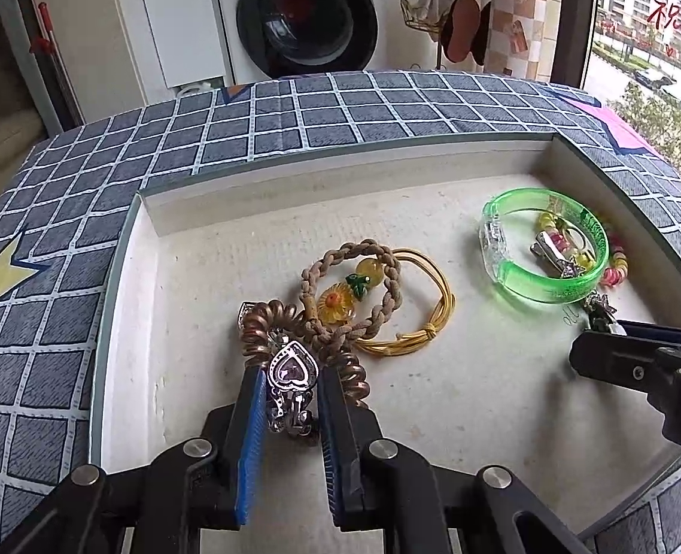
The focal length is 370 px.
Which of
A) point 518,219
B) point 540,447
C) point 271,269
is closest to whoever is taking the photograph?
point 540,447

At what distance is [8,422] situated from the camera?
12.0 cm

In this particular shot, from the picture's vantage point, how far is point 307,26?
39.74 inches

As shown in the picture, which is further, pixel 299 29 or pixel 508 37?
pixel 299 29

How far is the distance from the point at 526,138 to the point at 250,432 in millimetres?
250

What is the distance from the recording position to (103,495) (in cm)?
5.4

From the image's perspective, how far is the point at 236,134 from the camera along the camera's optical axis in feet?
0.955

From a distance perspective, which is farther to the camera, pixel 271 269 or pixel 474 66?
pixel 474 66

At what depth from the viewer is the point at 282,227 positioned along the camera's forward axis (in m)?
0.204

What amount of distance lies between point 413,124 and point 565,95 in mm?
280

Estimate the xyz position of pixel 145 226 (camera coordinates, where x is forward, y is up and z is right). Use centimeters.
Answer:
(18.1, 2.8, -10.6)

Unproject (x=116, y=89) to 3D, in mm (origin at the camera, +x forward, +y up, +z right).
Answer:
(826, 555, -628)

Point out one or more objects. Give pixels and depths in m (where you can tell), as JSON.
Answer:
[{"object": "brown spiral hair tie", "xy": [259, 335]}, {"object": "purple heart stone", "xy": [291, 374], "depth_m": 0.125}, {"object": "yellow cord band", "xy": [432, 310]}, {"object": "tray", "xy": [121, 293], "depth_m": 0.144}, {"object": "washing machine", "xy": [306, 17], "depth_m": 0.984}, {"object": "braided tan bracelet", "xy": [351, 286]}]

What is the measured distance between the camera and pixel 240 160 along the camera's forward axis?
262 millimetres

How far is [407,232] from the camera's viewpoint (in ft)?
0.654

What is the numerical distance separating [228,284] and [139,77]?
3.423ft

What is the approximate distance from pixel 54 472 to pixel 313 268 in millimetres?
156

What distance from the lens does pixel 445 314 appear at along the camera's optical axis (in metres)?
0.156
